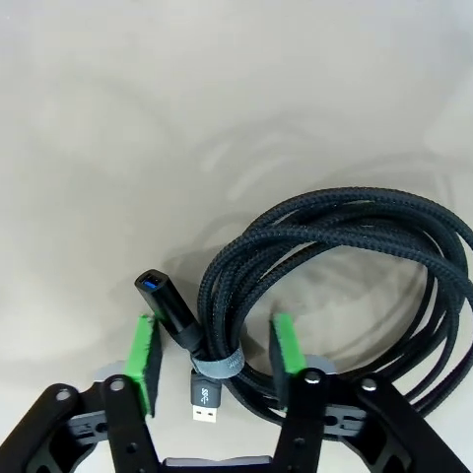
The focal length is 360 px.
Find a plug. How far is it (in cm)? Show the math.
Pixel: (205, 388)
Edges: (190, 395), (220, 398)
Size in pixels = √((220 - 190)² + (398 - 395)²) = 30 px
True size ≈ 1.4 cm
Depth = focal length · true size / size in pixels = 360 · 1.4 / 30 = 16.8 cm
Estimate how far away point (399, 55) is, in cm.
11.6
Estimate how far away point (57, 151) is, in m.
0.120
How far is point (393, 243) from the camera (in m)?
0.099
